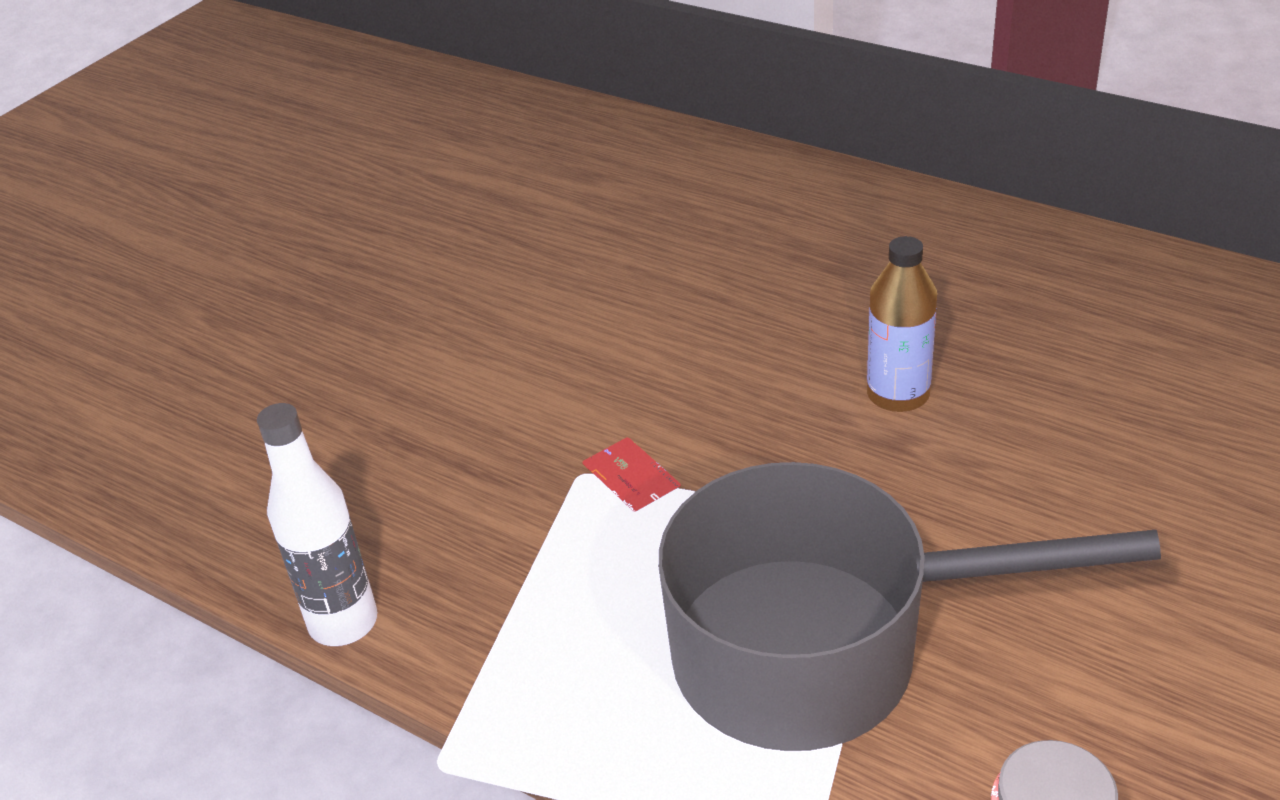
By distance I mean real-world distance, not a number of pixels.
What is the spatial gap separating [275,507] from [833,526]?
449 millimetres

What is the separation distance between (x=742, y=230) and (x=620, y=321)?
8.07 inches

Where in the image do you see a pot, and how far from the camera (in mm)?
[815,594], 1201 mm

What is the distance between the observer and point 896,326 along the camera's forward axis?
130.5 centimetres

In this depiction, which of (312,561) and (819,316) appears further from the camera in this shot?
(819,316)

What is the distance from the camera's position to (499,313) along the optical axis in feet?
5.044

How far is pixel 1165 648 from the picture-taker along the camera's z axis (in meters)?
1.137

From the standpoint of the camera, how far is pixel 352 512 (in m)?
1.325

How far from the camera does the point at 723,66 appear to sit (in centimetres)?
174.6

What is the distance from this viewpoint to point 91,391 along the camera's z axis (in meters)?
1.490

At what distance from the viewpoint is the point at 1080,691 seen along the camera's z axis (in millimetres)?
1113

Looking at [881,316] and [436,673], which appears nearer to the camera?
[436,673]

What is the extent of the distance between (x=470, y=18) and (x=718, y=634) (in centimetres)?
107.3

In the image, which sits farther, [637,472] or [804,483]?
[637,472]

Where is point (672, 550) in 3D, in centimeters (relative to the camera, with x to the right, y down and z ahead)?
(2.6, 11.9, 113.5)

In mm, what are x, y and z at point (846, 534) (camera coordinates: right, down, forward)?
(170, 111, 1188)

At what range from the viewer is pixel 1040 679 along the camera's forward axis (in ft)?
3.688

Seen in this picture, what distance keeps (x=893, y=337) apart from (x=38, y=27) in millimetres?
3289
